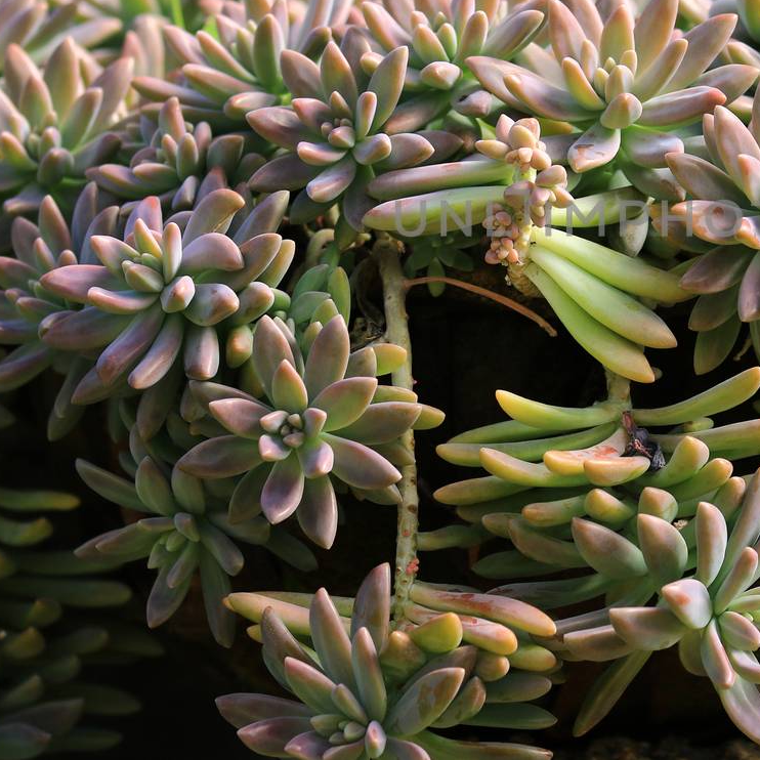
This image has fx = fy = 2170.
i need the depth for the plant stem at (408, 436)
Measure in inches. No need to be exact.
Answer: 18 in
